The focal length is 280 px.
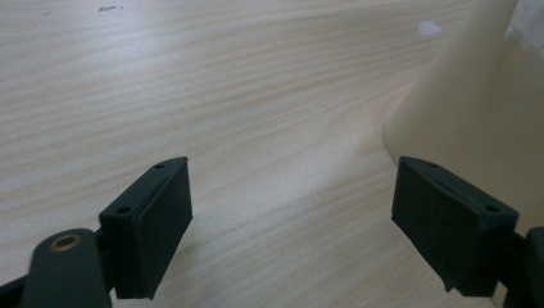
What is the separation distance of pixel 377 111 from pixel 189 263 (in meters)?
0.14

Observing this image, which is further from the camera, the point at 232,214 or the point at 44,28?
the point at 44,28

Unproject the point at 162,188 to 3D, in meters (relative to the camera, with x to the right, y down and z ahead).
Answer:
(-0.030, 0.009, 0.075)

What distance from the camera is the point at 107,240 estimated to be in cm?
6.4

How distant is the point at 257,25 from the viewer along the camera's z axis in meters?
0.20

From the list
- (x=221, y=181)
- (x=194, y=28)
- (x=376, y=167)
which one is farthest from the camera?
(x=194, y=28)

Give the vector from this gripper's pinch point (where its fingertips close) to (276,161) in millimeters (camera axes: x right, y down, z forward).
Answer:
(-7, -4, 29)

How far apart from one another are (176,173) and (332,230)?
7.9 cm

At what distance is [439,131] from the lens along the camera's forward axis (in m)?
0.13

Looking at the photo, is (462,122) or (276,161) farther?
(276,161)

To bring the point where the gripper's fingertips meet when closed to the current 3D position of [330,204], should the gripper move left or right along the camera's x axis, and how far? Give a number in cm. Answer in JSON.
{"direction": "right", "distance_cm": 1.9}

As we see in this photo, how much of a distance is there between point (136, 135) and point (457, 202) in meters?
0.13

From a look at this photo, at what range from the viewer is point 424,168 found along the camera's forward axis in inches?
3.28

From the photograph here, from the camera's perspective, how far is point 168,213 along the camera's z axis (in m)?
0.08

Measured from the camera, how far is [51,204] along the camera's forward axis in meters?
0.11

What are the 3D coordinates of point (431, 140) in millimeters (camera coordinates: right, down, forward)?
(76, -7, 132)

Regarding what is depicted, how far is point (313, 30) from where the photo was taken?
20.6 centimetres

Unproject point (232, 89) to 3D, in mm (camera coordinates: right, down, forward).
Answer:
(-23, -38, 161)

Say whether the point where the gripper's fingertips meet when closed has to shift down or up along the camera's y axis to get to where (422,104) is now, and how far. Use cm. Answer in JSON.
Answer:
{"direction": "up", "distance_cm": 3.1}

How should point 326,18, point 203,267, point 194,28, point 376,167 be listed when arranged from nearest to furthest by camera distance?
point 203,267 < point 376,167 < point 194,28 < point 326,18

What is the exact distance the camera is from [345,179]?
145mm

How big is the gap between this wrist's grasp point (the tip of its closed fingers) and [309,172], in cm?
3.1

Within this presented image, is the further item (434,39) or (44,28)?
(434,39)

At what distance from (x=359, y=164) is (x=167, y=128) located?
10.3cm

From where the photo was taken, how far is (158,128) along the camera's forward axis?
0.14m

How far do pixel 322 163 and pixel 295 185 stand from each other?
0.02 metres
